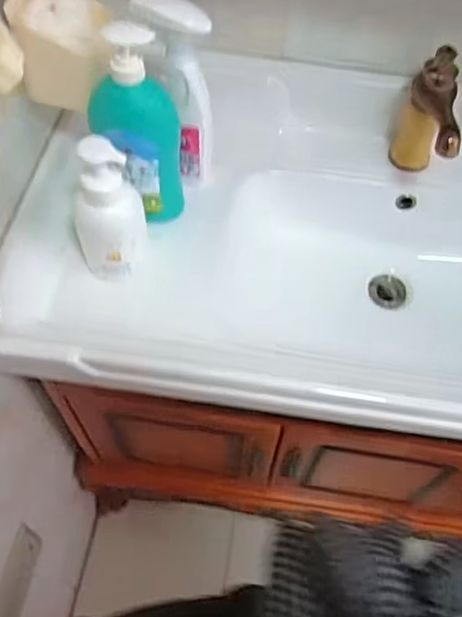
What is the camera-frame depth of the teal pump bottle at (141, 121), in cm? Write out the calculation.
Opposite edges: (107, 24), (165, 223)
Real span across the view: about 25.2 cm
Apparent span = sqrt((165 - 107)^2 + (223 - 24)^2) = 207 px
Focal length: about 600 px
Distance from the camera = focal length * real span / apparent span = 600 * 25.2 / 207 = 73.0 cm
